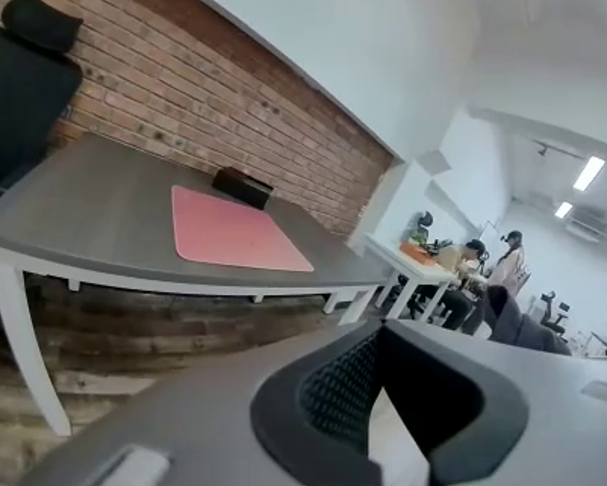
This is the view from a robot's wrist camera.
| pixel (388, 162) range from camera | 1.7 m |
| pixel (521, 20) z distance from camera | 0.8 m |
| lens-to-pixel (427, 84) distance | 1.3 m |
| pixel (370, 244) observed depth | 1.6 m |
